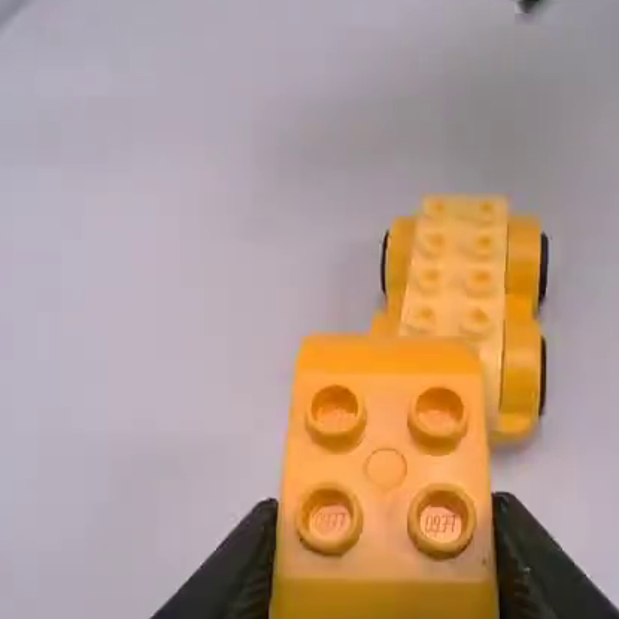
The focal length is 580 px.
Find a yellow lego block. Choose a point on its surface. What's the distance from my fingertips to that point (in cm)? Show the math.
Where the fingertips would meet: pixel (387, 528), depth ~ 9.5 cm
Yellow lego block: pixel (387, 580), depth ~ 8.3 cm
Ahead = object depth - fingertip depth = 8.3 - 9.5 = -1.2 cm
Right of the fingertips ~ 0.0 cm
Down from the fingertips ~ 0.3 cm
Straight-line distance = sqrt(ahead**2 + right**2 + down**2) = sqrt((-1.2)**2 + 0.0**2 + 0.3**2) = 1.2 cm
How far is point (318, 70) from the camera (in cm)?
35.8
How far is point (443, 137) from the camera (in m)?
0.300
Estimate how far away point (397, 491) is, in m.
0.089
